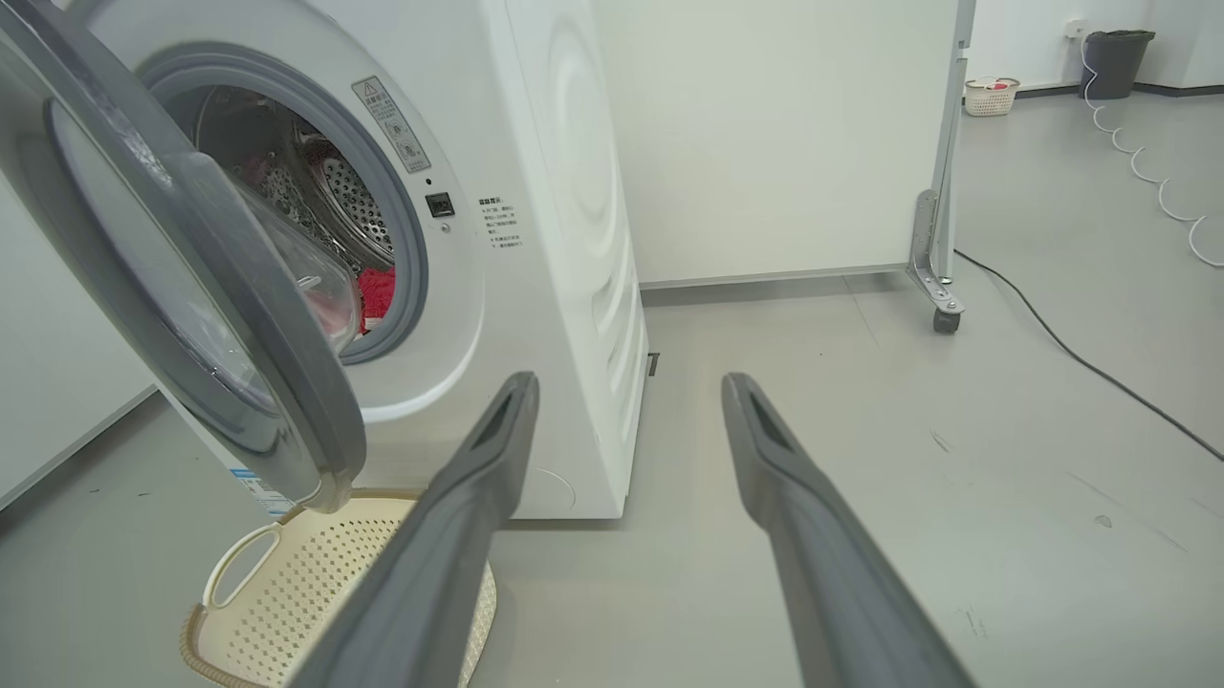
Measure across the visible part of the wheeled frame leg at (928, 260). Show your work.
True span ≈ 24.5 cm
Endpoints: (916, 208), (945, 332)
Span in pixels = √((945 - 916)² + (332 - 208)²) = 127 px
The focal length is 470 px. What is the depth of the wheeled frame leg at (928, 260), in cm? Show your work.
Distance = focal length × true span / span in pixels = 470 × 24.5 / 127 = 90.7 cm
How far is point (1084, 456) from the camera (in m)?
0.59
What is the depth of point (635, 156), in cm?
92.0
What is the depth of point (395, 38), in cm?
33.2
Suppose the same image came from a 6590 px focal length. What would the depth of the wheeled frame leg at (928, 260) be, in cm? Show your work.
Distance = focal length × true span / span in pixels = 6590 × 24.5 / 127 = 1271.3 cm
